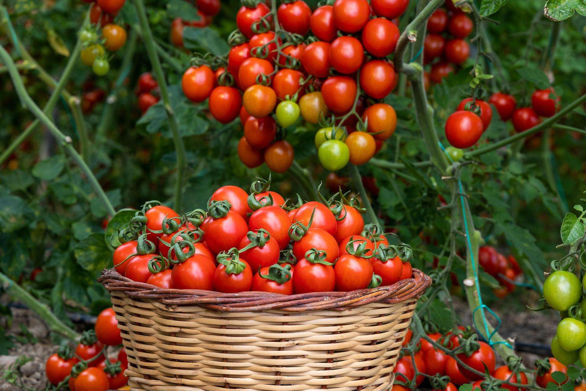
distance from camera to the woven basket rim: 28.8 in
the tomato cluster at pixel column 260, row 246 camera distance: 30.1 in
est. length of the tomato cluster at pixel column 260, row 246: 10.4 in
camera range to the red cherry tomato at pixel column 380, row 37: 34.3 in
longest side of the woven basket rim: 10.9 in
